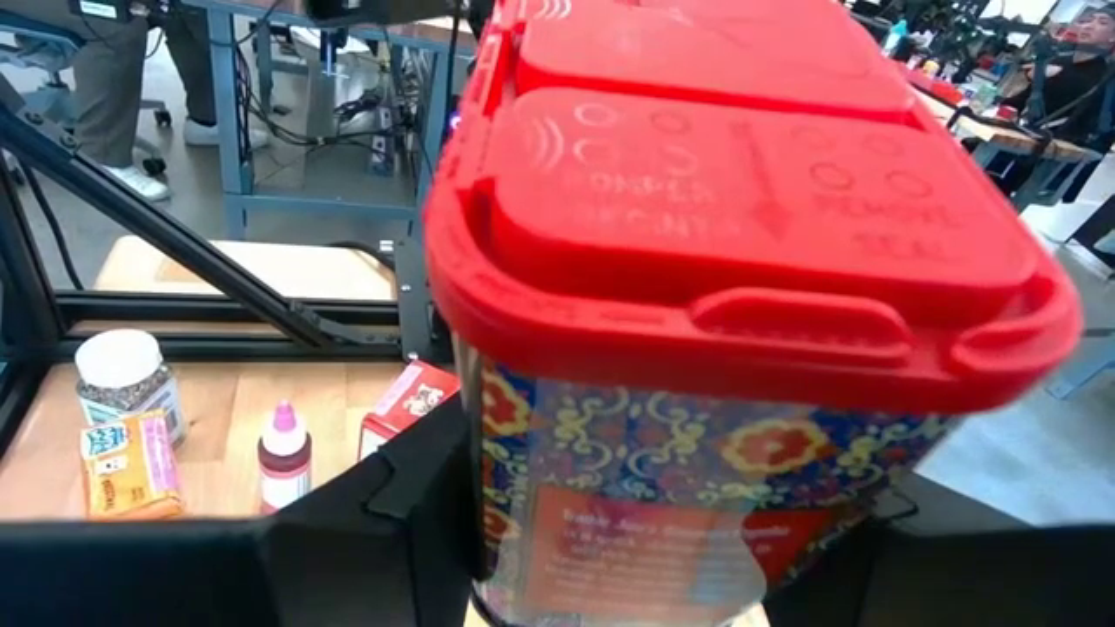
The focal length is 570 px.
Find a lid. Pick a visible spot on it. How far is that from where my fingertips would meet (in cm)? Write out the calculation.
Where the fingertips would meet: at (610, 406), depth ≈ 10.9 cm
Lid: at (732, 166), depth ≈ 5.1 cm
Forward = object depth − fingertip depth = 5.1 − 10.9 = -5.8 cm
Right of the fingertips ≈ 0.5 cm
Down from the fingertips ≈ -3.1 cm
Total distance = √(forward² + right² + down²) = √((-5.8)² + 0.5² + (-3.1)²) = 6.6 cm
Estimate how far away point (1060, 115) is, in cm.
289.6
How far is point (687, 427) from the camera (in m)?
0.051
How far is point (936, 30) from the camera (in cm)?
334.7
